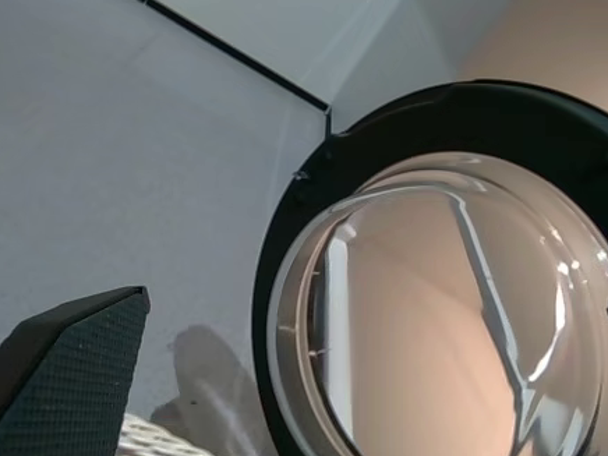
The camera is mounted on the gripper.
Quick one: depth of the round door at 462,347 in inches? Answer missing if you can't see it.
about 14.9 inches
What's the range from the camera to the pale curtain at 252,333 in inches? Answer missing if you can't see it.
missing
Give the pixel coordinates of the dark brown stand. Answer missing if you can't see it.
missing
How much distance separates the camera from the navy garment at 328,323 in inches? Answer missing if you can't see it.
missing
